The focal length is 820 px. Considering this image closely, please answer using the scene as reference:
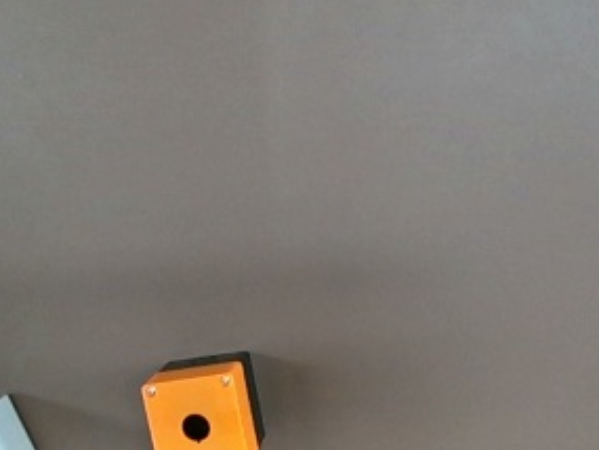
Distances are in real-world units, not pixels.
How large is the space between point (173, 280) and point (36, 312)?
12.0 centimetres

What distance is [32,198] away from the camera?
69.3 centimetres

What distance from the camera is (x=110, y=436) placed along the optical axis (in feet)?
2.320

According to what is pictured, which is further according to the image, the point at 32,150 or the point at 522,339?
the point at 32,150

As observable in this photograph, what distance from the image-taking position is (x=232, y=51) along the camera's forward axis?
650mm

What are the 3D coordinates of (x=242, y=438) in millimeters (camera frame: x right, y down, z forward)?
(-42, 163, 625)

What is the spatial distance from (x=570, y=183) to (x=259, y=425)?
1.040 feet

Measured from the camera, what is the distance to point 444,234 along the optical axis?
63.9 centimetres

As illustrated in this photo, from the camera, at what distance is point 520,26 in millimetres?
610

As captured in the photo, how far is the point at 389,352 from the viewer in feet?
2.160

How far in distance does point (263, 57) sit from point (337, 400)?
0.282 metres

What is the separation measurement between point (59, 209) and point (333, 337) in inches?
9.67

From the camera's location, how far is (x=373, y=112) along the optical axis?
63.7 centimetres

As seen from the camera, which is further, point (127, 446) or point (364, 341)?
point (127, 446)

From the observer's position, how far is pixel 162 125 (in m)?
0.667

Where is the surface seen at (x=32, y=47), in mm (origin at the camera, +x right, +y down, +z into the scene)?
(-209, -140, 677)

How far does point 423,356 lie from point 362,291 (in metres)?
0.073

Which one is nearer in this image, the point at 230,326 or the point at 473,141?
the point at 473,141

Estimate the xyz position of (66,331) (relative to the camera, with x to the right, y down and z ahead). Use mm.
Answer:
(-192, 89, 702)

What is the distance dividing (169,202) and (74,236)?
85 mm

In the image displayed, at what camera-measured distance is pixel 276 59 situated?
0.645 meters
